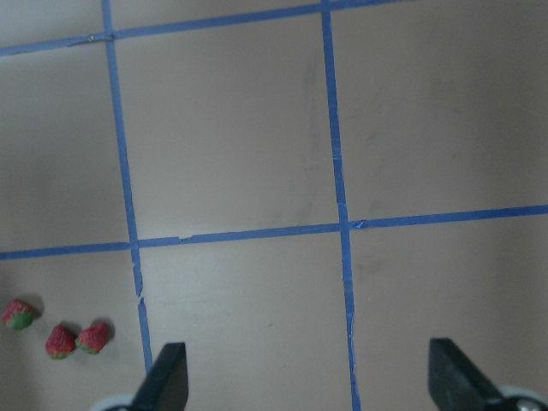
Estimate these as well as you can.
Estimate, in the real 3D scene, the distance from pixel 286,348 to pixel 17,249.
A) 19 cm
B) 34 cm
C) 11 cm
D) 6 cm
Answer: B)
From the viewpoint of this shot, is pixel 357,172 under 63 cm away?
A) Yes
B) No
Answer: A)
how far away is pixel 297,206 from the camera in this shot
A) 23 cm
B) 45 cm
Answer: B)
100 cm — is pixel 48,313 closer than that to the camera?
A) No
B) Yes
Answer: B)
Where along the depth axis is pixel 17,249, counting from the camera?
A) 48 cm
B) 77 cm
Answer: A)
